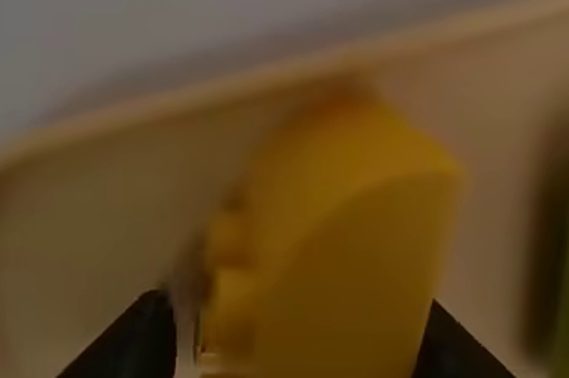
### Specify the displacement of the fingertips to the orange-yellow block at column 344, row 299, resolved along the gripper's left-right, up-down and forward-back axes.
Right by 0.7 cm, up by 2.2 cm and back by 1.8 cm.

